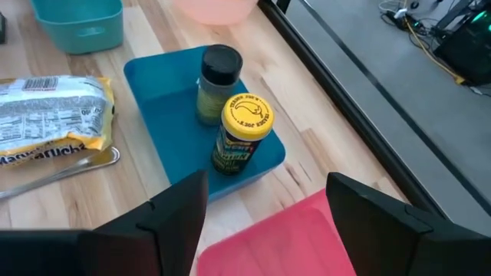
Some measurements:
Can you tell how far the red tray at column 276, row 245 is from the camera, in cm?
Around 29.1 centimeters.

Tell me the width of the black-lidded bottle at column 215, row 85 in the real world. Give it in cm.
Around 4.3 centimeters, I'd say.

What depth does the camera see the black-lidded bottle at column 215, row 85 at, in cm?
Its depth is about 27.7 centimeters.

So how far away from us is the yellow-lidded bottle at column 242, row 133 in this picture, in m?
It's 0.227 meters away.

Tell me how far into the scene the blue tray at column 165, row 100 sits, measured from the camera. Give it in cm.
Depth: 35.1 centimeters.

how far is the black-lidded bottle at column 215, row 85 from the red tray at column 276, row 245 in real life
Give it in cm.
It comes to 19.7 centimeters.

